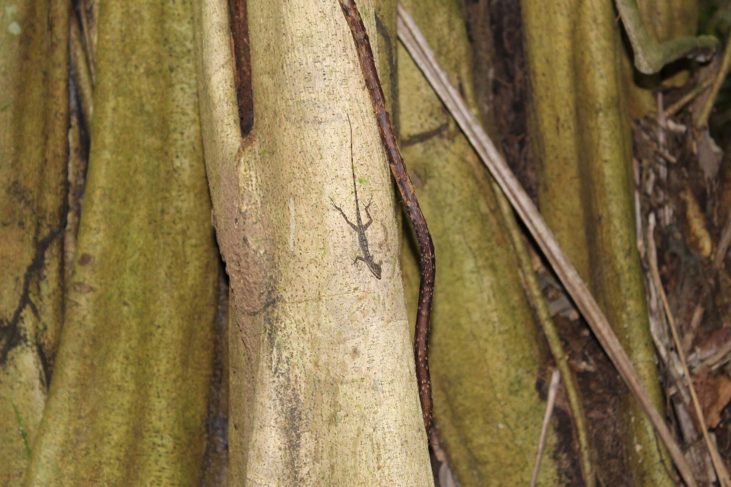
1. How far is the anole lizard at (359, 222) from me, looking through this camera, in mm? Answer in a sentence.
The range from the camera to the anole lizard at (359, 222) is 876 millimeters.
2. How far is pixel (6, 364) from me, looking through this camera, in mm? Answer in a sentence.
The range from the camera to pixel (6, 364) is 1158 millimeters.
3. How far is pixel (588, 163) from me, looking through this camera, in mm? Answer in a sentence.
The range from the camera to pixel (588, 163) is 1256 millimeters.
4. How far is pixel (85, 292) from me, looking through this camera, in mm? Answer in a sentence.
The range from the camera to pixel (85, 292) is 1123 millimeters.
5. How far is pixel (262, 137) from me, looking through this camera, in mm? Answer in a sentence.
The range from the camera to pixel (262, 137) is 930 millimeters.
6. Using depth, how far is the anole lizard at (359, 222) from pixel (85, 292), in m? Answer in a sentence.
Taking depth into account, the anole lizard at (359, 222) and pixel (85, 292) are 0.403 meters apart.
